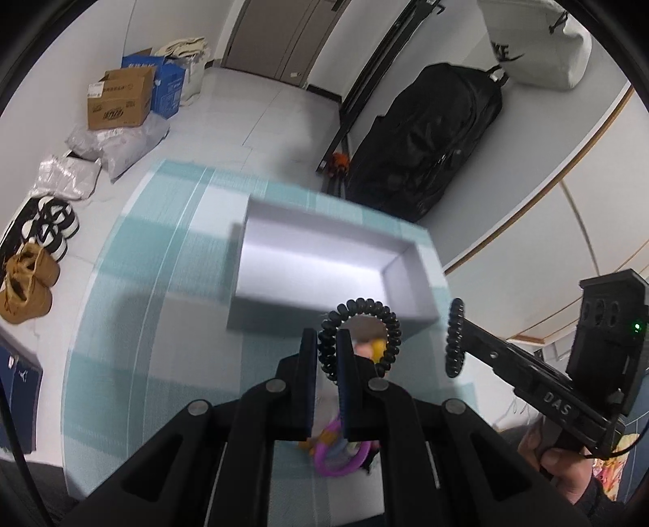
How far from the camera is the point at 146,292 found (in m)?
0.17

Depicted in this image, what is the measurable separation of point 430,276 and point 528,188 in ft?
0.80

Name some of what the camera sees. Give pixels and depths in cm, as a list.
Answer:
- white box [409, 283]: 25.9 cm

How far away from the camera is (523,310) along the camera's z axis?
2.198 ft

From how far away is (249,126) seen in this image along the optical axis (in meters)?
1.13

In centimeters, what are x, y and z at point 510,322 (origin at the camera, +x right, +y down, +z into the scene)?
(71.0, 17.5, 75.0)

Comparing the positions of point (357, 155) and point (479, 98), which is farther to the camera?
point (357, 155)

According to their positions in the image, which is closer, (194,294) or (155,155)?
(194,294)

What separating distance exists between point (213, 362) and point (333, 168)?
3.538ft

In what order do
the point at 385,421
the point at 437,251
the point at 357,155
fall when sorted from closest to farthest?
the point at 385,421 → the point at 437,251 → the point at 357,155

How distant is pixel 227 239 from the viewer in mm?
238

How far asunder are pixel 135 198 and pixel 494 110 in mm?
609

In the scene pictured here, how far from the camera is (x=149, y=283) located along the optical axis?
17.8cm

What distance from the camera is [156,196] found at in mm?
221

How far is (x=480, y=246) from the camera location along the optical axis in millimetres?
417

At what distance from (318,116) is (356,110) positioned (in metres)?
0.78

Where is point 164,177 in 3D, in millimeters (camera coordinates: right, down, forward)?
(-192, -119, 239)

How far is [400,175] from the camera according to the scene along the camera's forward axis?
1.537 feet
